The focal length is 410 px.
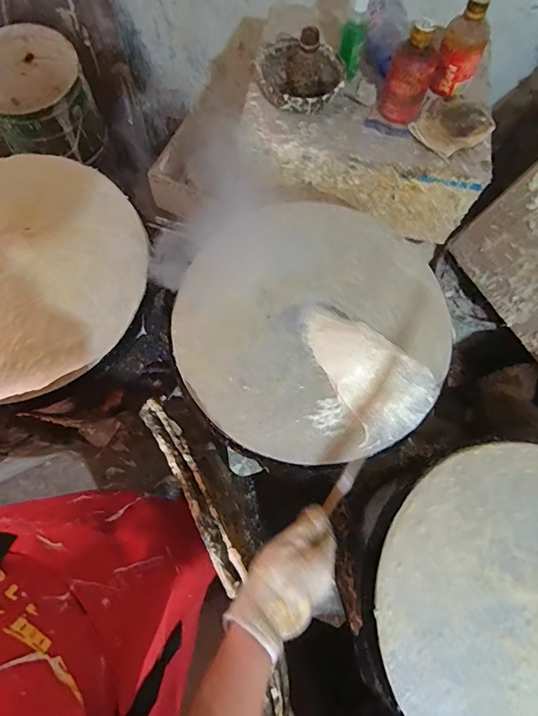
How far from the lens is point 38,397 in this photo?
21.12 inches

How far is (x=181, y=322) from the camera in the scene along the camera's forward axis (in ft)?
1.864

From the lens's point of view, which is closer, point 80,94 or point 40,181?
point 40,181

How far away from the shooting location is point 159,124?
1563mm

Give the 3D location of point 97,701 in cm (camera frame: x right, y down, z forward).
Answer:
(-14.7, 29.5, 34.6)

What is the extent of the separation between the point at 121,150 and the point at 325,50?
968 mm

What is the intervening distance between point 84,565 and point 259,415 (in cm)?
25.8

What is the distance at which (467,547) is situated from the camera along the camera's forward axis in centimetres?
48.2

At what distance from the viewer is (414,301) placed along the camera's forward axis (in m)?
0.573

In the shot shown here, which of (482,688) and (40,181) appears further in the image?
(40,181)

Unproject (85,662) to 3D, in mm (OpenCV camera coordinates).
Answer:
(-160, 265, 352)

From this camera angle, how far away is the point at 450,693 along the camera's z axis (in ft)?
1.447

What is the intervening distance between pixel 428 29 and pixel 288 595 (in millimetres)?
743

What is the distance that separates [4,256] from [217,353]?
33.7 centimetres

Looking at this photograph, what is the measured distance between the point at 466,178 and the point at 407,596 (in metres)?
0.634

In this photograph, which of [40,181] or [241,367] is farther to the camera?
[40,181]

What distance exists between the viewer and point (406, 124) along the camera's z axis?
689mm

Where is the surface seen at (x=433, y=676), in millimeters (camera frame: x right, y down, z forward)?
(181, 351, 446)

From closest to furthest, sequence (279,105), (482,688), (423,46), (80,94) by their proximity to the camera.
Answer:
1. (482,688)
2. (423,46)
3. (279,105)
4. (80,94)

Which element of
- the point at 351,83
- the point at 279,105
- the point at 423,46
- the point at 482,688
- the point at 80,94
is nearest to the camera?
the point at 482,688

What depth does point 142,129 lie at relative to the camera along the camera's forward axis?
1.586 m

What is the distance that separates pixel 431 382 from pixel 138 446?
1.093m

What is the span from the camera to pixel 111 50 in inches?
51.18
